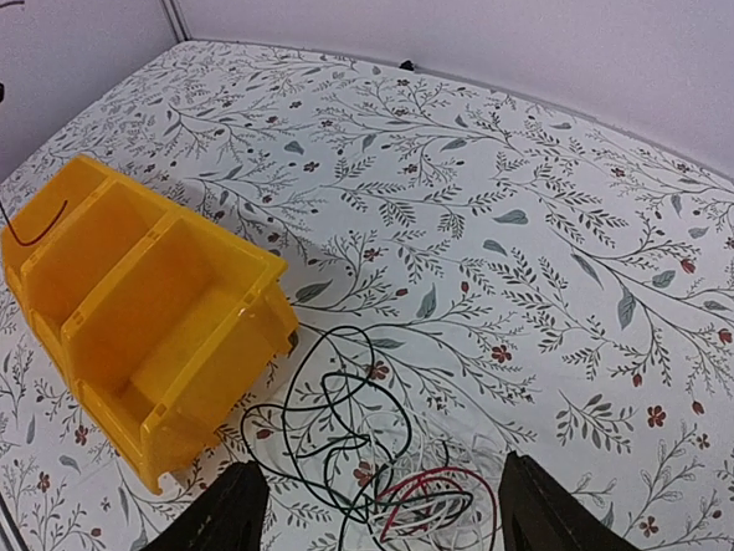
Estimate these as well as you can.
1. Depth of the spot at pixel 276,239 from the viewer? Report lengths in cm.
38.7 cm
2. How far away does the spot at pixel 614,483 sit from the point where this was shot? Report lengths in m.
0.223 m
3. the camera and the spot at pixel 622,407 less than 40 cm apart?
yes
